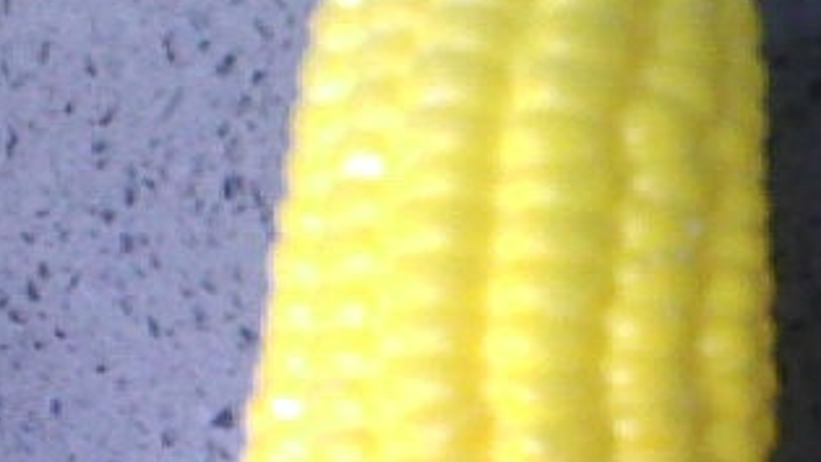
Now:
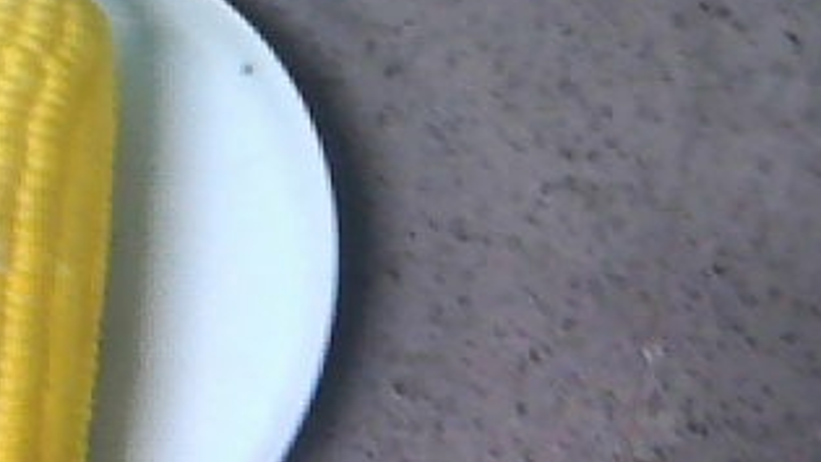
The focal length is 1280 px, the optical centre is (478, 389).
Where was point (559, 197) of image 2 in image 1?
hidden
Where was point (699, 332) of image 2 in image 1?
out of view
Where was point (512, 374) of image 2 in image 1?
out of view
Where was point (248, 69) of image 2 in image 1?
out of view
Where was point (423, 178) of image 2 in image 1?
out of view
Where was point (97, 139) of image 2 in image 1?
out of view
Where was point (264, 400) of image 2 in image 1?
out of view
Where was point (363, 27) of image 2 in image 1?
out of view
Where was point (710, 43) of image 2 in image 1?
hidden
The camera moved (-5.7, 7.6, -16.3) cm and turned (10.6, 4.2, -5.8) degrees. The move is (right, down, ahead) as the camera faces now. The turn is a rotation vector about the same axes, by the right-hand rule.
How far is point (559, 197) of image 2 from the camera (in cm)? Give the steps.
Match in image 1: hidden, so can't triangulate
Depth by eye ≈ 30.2 cm
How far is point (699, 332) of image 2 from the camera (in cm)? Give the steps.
Match in image 1: out of view, so can't triangulate
Depth by eye ≈ 28.9 cm
